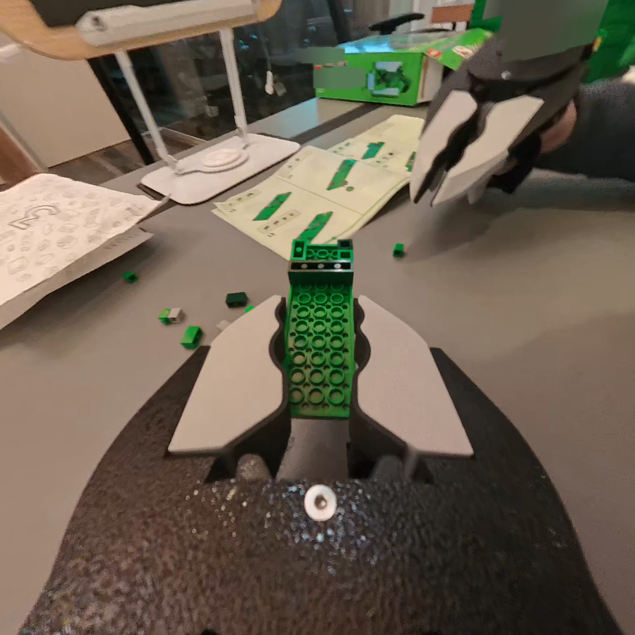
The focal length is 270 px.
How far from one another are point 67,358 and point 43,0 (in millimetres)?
322

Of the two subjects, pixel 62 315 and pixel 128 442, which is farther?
pixel 62 315

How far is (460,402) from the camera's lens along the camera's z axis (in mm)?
74

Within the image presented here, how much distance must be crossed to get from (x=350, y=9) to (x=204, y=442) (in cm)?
470.4

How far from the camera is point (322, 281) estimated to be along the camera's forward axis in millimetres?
134

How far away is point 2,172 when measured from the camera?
1.584m

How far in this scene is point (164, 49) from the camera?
2.729 metres

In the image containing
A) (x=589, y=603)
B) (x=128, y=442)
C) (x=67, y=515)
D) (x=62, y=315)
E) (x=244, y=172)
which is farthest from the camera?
(x=244, y=172)

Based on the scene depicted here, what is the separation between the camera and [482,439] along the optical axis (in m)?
0.065

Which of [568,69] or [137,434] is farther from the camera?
[568,69]

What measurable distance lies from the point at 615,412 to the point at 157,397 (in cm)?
22.4

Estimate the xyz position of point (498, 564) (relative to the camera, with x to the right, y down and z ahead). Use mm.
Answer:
(29, 39, 43)

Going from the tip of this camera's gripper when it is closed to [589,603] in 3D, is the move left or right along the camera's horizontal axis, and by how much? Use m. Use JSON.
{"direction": "right", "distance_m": 0.043}

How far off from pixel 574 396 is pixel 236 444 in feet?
0.632

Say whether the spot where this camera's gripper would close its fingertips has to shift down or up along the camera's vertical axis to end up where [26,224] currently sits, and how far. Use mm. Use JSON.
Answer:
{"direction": "up", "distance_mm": 83}

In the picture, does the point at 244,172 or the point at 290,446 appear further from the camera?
the point at 244,172

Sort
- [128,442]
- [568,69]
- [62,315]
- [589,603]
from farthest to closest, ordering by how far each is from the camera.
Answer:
[62,315] > [568,69] > [128,442] > [589,603]

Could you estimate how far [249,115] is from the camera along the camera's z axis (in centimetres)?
284.8

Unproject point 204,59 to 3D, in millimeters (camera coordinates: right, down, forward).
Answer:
(-1021, -2329, 2407)

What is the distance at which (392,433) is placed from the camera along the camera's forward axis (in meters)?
0.066

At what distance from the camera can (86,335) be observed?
22.8 centimetres

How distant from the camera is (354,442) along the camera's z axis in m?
0.078

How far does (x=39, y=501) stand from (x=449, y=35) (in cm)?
86.3

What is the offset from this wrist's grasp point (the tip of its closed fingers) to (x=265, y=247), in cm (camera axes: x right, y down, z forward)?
(-5.5, -6.5, 13.6)

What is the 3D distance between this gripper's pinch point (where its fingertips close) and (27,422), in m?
0.217

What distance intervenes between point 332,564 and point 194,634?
2.0 centimetres

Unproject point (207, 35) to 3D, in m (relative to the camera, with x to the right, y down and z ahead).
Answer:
(-0.969, -2.490, 2.356)
